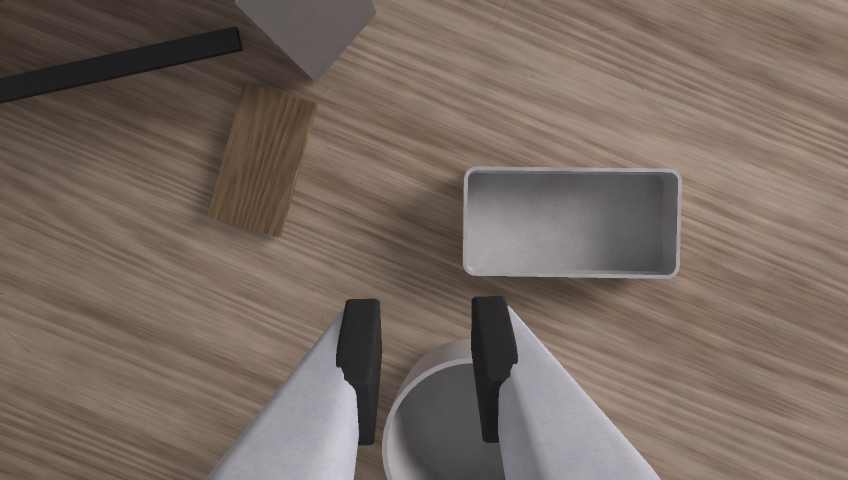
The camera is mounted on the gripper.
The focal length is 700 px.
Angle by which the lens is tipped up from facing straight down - 3°
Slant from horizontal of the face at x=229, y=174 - 0°
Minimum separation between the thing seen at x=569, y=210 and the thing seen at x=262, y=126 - 72 mm
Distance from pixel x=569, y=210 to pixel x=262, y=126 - 140 mm
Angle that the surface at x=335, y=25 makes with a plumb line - 0°
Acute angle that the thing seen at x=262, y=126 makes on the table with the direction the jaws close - 73°
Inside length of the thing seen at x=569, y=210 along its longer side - 86 mm
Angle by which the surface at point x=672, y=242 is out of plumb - 1°
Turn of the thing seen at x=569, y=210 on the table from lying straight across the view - 1°
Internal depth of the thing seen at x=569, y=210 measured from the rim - 20 mm
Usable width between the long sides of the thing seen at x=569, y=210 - 42 mm
